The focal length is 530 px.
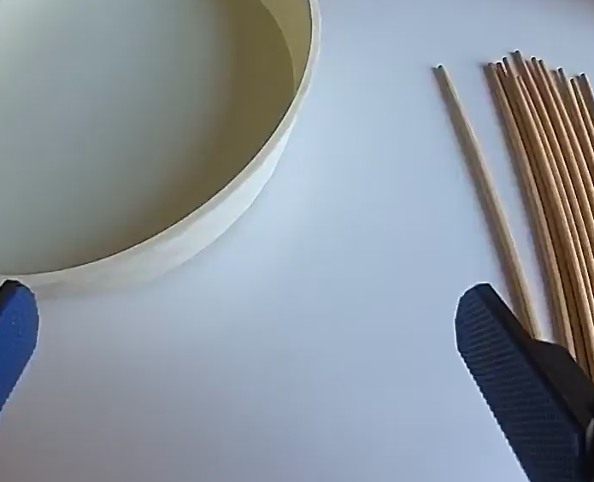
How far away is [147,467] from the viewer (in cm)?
24.4

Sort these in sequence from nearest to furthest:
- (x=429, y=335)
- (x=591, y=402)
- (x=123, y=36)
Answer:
(x=591, y=402)
(x=429, y=335)
(x=123, y=36)

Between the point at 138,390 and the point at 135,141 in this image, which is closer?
the point at 138,390

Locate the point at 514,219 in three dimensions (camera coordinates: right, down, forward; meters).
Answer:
(0.133, -0.009, 0.300)

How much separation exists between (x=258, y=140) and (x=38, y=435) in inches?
8.10

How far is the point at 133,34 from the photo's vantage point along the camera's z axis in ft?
1.026

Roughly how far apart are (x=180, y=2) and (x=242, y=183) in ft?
0.607

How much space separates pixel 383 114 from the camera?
0.324 meters

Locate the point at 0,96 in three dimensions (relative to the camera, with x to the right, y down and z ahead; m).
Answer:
(-0.194, -0.088, 0.293)

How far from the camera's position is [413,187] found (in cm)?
30.6

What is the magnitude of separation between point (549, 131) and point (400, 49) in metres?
0.120

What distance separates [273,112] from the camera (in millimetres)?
295

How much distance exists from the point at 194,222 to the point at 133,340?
0.097m

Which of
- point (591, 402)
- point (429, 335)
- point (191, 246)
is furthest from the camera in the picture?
point (429, 335)

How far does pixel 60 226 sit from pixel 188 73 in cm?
12.2

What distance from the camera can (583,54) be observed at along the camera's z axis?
35.1cm

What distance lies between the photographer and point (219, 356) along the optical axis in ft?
0.877

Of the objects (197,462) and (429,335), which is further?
(429,335)

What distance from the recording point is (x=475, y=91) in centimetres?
33.3

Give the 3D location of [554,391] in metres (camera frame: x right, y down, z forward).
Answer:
(0.043, 0.027, 0.078)

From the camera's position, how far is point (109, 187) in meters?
0.274

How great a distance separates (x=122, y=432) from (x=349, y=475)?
116 mm

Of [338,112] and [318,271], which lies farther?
[338,112]
